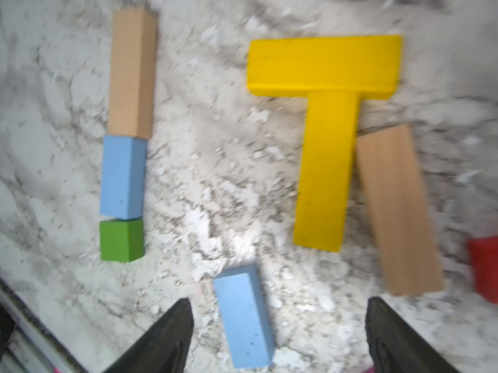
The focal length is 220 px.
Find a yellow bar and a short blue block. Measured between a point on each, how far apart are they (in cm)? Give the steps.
Yellow bar: at (333, 113), depth ≈ 13.1 cm
Short blue block: at (237, 282), depth ≈ 14.8 cm
Gap in the image plane ≈ 12.0 cm
Depth gap = 14.8 - 13.1 = 1.7 cm
Straight-line distance = sqrt(gap in the image plane^2 + depth gap^2) = sqrt(12.0^2 + 1.7^2) = 12.1 cm
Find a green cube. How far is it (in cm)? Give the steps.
Position in the image: (121, 234)
Edges: (120, 220), (122, 262)
Span in pixels = sqrt((122 - 120)^2 + (262 - 220)^2) = 42 px
Physical span ≈ 3.1 cm
Distance = focal length * physical span / span in pixels = 220 * 3.1 / 42 = 16.2 cm
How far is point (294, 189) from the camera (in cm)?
15.2
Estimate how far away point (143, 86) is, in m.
0.166
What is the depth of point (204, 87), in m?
0.165
